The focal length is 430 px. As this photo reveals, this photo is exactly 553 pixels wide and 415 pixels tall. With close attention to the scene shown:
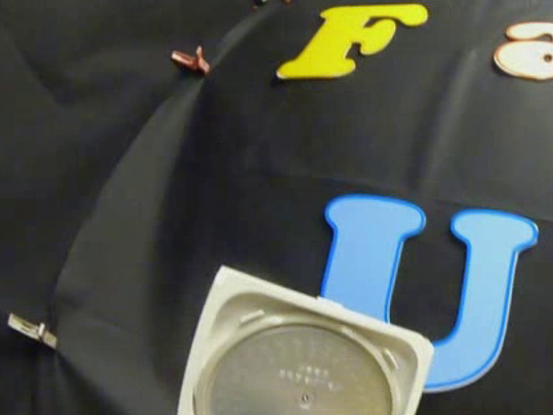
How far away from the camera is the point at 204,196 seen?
0.855 meters

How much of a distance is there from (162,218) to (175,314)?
0.750 ft

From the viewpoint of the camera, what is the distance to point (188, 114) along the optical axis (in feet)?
3.315

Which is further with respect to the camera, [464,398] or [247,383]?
[464,398]

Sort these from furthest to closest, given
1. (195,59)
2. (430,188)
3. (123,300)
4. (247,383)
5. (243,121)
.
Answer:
(195,59) > (243,121) > (123,300) > (430,188) > (247,383)

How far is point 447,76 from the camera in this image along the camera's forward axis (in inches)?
29.56

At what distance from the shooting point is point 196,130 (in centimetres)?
96.8

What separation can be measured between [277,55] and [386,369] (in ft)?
2.854

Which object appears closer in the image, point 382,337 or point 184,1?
point 382,337

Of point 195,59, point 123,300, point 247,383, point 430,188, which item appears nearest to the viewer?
point 247,383

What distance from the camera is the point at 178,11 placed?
38.27 inches

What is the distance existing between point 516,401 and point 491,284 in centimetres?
19.7

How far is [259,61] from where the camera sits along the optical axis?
3.351 feet

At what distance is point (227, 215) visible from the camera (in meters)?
0.806

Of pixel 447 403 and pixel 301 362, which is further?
pixel 447 403

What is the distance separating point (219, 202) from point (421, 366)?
21.28 inches

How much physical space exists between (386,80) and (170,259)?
577mm

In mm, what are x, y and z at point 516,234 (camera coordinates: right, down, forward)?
(342, 40, 538)

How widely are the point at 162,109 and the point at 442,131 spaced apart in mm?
661

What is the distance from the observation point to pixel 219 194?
0.838 metres

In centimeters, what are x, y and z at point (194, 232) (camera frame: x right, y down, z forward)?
(-16.5, 4.9, 82.9)

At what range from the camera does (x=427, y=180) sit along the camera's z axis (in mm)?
649

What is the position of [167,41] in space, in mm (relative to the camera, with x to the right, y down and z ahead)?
(-316, -450, 974)
